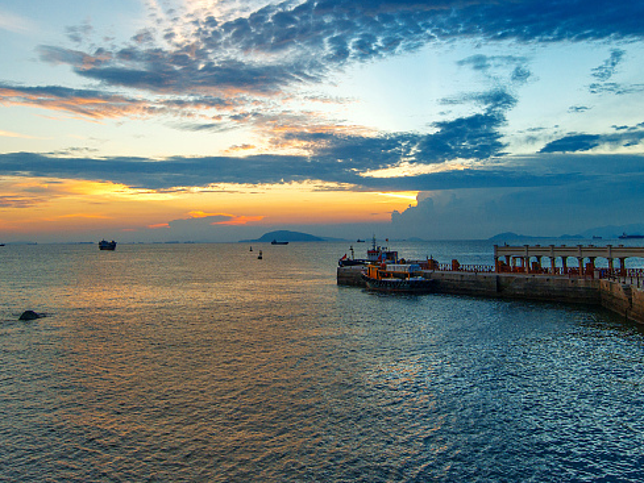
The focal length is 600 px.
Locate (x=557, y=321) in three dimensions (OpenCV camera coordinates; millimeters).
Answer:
(23078, 7427, 61780)

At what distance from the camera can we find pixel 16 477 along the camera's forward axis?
23.6 metres

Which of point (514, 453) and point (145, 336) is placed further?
point (145, 336)

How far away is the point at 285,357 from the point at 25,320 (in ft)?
116

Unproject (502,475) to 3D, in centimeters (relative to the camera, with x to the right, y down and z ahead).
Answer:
(652, 834, 2373)

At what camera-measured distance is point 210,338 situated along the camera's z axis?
180ft

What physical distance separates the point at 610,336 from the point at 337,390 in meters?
29.3

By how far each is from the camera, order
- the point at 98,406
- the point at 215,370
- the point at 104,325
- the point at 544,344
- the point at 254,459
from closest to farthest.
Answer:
1. the point at 254,459
2. the point at 98,406
3. the point at 215,370
4. the point at 544,344
5. the point at 104,325

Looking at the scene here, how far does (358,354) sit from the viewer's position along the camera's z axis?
47.0m

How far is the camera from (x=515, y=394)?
114ft

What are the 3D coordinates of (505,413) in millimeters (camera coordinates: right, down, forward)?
(8872, 8173, 31322)

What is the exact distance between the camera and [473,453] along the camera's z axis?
85.4 ft

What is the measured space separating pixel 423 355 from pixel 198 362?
16.4 m

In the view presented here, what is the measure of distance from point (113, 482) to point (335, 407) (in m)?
12.6

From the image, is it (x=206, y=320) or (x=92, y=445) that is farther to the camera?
(x=206, y=320)

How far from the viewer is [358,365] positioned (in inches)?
1695

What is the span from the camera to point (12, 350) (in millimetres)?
48367

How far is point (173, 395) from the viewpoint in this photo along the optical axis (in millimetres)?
35112

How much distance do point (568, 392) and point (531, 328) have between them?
77.4 feet

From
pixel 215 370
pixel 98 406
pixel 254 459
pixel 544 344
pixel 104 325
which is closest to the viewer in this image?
pixel 254 459

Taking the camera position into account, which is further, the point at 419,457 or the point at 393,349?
the point at 393,349

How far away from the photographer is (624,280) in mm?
72944

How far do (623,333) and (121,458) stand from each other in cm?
4519
